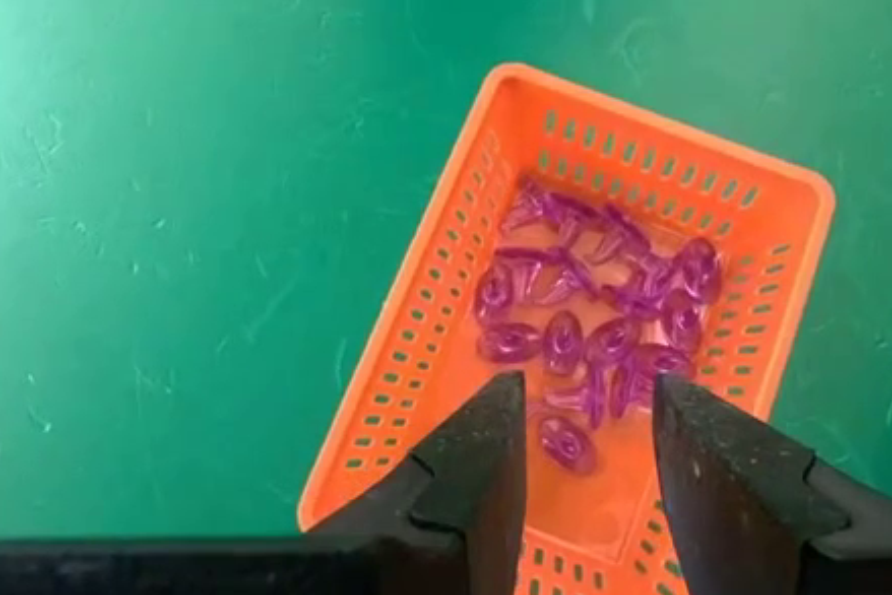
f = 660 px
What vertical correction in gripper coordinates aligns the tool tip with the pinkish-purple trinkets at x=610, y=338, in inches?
down: 1.8
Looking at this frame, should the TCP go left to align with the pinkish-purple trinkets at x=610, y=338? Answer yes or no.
No.
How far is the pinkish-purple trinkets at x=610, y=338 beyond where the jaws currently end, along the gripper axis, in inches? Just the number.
4.9
